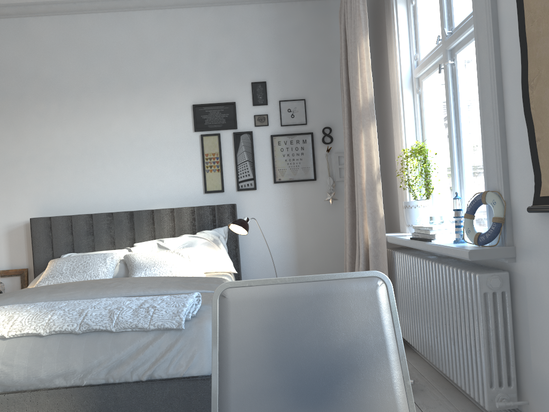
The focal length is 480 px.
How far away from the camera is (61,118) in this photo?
4031 mm

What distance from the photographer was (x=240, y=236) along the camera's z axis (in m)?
4.08

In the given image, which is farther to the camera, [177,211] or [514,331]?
[177,211]

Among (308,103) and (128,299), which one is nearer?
(128,299)

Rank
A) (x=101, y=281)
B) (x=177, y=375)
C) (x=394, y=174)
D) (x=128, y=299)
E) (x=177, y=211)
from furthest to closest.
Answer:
(x=177, y=211)
(x=394, y=174)
(x=101, y=281)
(x=128, y=299)
(x=177, y=375)

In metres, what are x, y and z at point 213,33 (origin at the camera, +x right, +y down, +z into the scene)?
(-0.52, -1.55, 4.07)

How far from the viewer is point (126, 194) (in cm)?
405

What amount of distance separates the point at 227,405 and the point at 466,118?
2.04 metres

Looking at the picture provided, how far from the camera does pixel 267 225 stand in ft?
13.4

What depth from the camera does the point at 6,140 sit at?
13.2 feet

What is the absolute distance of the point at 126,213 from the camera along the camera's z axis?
389 cm

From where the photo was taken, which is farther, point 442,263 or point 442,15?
point 442,15

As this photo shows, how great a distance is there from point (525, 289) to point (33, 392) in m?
1.95

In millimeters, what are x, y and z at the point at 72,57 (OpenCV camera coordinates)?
(-1717, -1332, 4034)

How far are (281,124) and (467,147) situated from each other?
1.90 meters

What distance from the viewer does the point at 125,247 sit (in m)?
3.89

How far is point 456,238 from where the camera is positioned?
2164 mm

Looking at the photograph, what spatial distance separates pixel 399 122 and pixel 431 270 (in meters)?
1.17

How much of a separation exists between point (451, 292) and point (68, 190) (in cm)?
321

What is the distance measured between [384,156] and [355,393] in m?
2.82

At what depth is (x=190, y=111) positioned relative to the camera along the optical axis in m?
4.07

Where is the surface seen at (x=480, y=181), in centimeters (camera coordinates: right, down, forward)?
(103, -17, 238)

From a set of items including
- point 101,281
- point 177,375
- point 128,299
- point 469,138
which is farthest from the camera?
point 101,281
